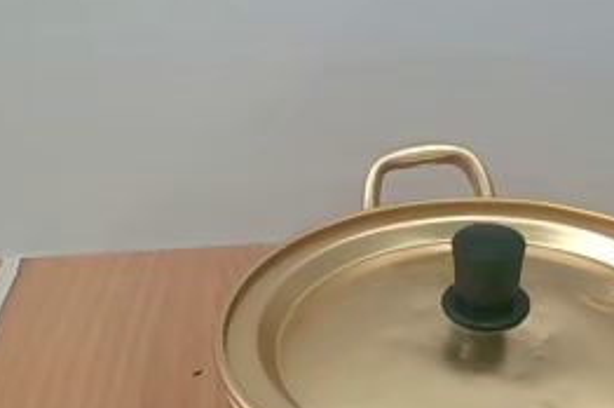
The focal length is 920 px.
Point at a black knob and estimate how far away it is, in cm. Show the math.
Position in the image: (483, 303)
Edges: (485, 223), (485, 329)
Size in pixels = 329 - 223 = 106 px
Real size: about 3.2 cm
Depth = focal length * real size / size in pixels = 920 * 3.2 / 106 = 27.8 cm
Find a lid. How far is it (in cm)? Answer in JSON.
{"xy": [415, 345], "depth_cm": 27.3}
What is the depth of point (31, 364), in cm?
39.6
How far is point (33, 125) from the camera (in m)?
0.444
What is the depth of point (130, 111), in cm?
44.6
